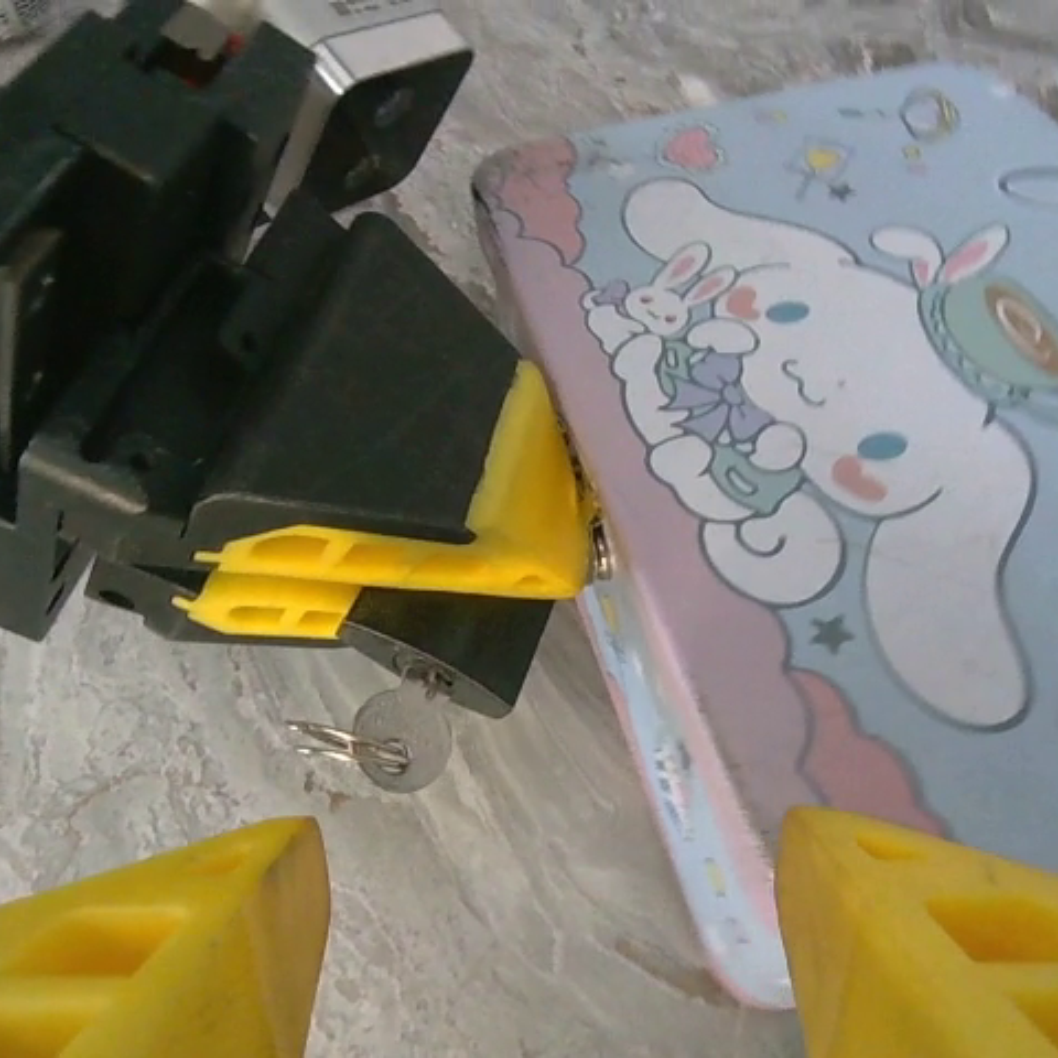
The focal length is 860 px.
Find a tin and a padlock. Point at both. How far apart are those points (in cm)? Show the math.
Tin: pixel (871, 508), depth: about 13.5 cm
Padlock: pixel (470, 644), depth: about 14.3 cm
Gap across the image: about 6.7 cm
Depth gap = 14.3 - 13.5 = 0.8 cm
Distance = sqrt(gap across the image^2 + depth gap^2) = sqrt(6.7^2 + 0.8^2) = 6.7 cm
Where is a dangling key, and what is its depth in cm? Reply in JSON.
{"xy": [406, 737], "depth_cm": 13.8}
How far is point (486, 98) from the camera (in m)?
0.36
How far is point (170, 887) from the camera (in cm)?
7.4
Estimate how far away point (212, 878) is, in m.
0.08
